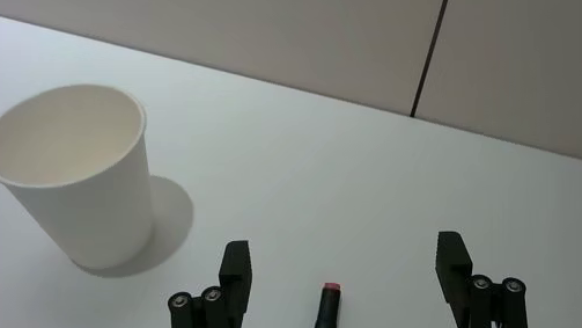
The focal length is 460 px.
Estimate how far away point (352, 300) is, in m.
0.335
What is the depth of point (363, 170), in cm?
42.3
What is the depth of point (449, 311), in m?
0.335
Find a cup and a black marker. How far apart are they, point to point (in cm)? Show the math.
Cup: at (66, 150), depth ≈ 31.6 cm
Black marker: at (326, 325), depth ≈ 30.3 cm
Difference in the image plane ≈ 21.6 cm
Depth difference = 31.6 - 30.3 = 1.3 cm
Straight-line distance = √(difference in the image plane² + depth difference²) = √(21.6² + 1.3²) = 21.6 cm
